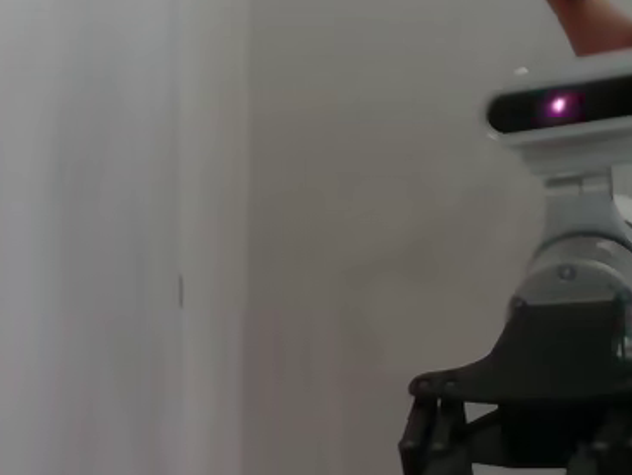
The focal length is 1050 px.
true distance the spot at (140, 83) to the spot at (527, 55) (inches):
26
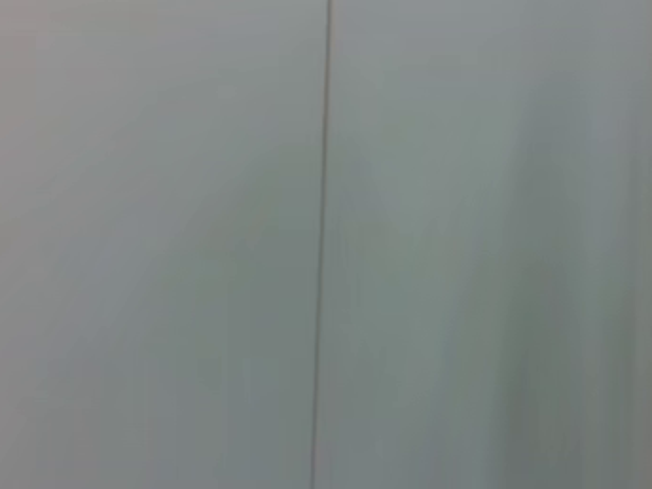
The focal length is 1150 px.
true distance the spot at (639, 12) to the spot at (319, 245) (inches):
29
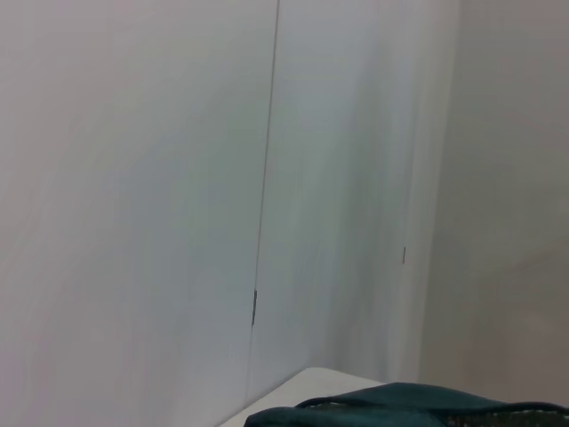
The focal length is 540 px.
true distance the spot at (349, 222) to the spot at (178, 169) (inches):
19
